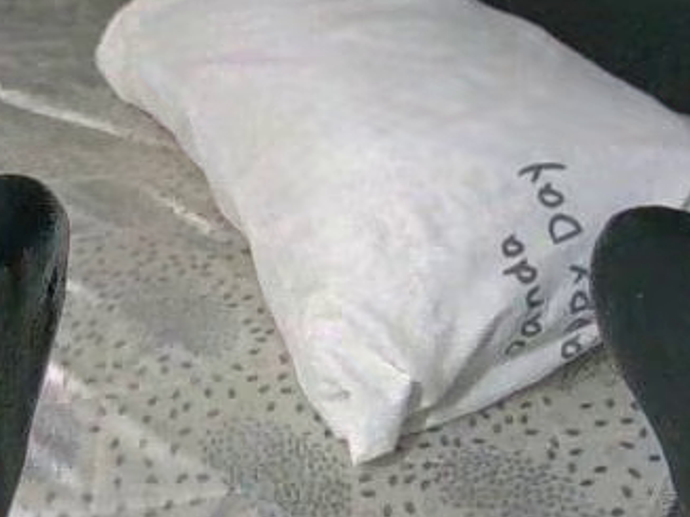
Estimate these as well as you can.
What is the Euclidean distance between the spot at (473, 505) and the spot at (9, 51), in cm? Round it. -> 80 centimeters
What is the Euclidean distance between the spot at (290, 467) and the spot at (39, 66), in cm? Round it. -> 66 centimeters
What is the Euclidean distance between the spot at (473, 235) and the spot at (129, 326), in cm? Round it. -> 28 centimeters
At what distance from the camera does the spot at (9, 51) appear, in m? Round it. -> 1.04 meters
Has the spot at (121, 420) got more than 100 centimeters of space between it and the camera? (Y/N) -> N
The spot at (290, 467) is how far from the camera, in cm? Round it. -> 58 centimeters
